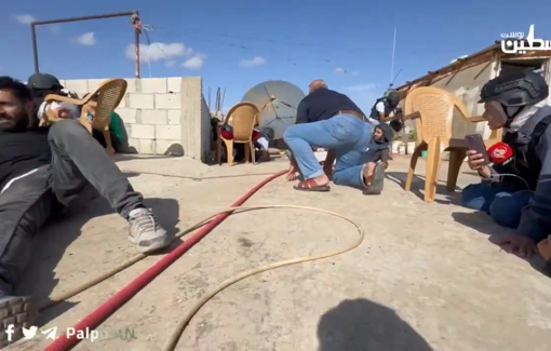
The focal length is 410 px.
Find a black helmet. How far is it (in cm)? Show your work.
Position in the image: (515, 89)
Edges: (480, 93), (548, 86)
Size in pixels = sqrt((548 - 480)^2 + (93 - 86)^2) = 68 px
Actual size ≈ 30.9 cm
Depth = focal length * actual size / size in pixels = 410 * 30.9 / 68 = 186.3 cm
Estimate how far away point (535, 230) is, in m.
1.63
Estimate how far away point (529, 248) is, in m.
1.65
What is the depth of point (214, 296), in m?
1.31
